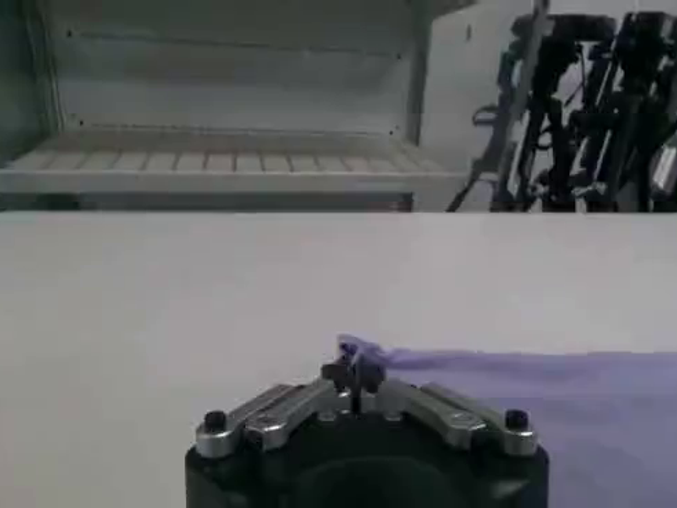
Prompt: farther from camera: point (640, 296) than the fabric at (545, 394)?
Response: Yes.

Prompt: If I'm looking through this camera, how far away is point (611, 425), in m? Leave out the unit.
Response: 0.260

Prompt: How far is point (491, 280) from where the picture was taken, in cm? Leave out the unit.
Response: 41.0

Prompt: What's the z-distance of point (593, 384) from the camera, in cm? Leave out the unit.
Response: 29.2

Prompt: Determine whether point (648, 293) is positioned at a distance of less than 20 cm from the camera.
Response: No.

